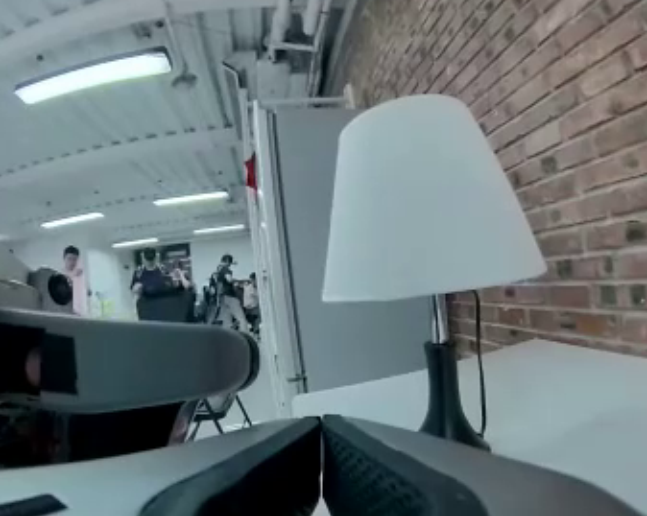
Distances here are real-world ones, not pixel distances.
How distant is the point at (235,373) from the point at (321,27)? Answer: approximately 2.12m
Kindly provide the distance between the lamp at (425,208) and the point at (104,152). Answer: approximately 4.32m
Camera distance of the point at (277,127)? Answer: approximately 0.85m
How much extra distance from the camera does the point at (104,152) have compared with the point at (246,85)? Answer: approximately 0.85m
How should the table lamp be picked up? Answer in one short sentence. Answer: Grip it gently by its dark stem, keeping clear of the cord and shade.
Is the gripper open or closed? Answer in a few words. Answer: It looks closed.
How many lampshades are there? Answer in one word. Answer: One
